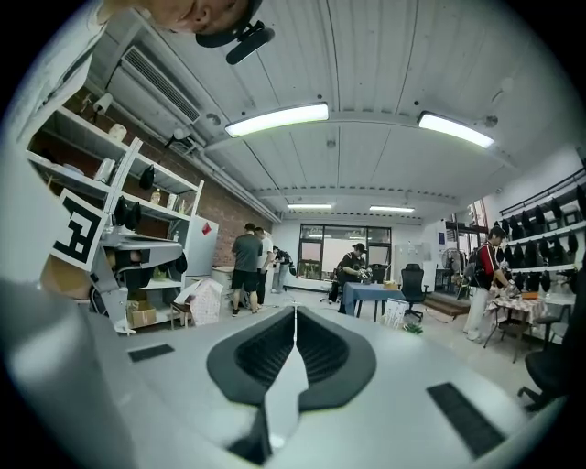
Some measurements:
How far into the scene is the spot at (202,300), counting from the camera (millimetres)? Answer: 1288 millimetres or so.
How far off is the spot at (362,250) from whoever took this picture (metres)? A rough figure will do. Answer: About 2.53 metres.
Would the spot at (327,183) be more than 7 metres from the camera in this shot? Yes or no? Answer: No
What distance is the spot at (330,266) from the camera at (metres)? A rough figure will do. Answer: Maybe 4.86 metres.
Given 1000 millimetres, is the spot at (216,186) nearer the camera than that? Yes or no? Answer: No
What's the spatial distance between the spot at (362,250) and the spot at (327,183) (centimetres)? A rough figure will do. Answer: Best guess: 172 centimetres.
